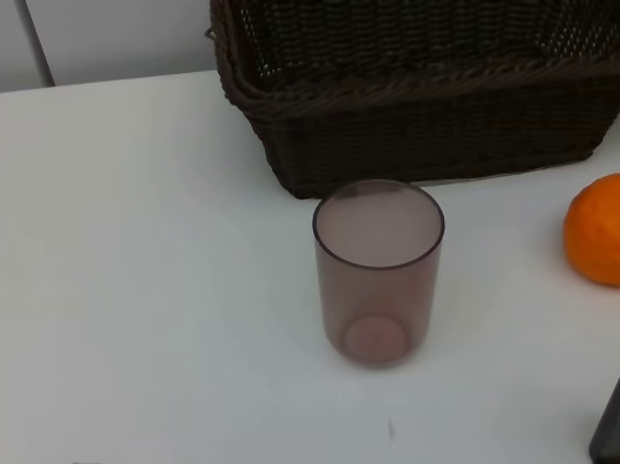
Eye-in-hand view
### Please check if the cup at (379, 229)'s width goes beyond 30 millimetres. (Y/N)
Y

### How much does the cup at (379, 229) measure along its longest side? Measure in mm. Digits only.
109

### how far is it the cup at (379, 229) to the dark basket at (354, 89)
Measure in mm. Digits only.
98

